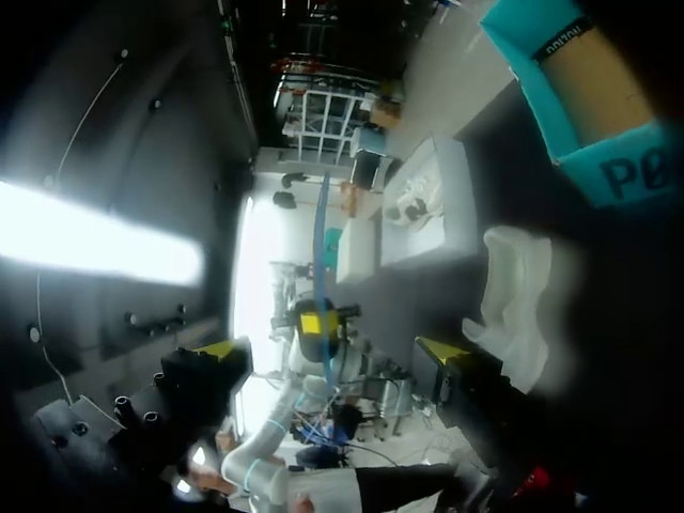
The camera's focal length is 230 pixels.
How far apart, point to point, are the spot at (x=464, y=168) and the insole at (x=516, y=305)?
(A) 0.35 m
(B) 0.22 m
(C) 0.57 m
A
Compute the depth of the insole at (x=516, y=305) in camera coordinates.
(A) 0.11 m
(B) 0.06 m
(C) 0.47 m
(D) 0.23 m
D
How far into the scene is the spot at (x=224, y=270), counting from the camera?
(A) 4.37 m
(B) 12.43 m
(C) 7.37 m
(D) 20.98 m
A
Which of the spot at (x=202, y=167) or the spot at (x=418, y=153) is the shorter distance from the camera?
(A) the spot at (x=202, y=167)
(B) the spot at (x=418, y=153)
B
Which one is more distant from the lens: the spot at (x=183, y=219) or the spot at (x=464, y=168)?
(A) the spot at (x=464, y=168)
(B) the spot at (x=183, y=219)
B
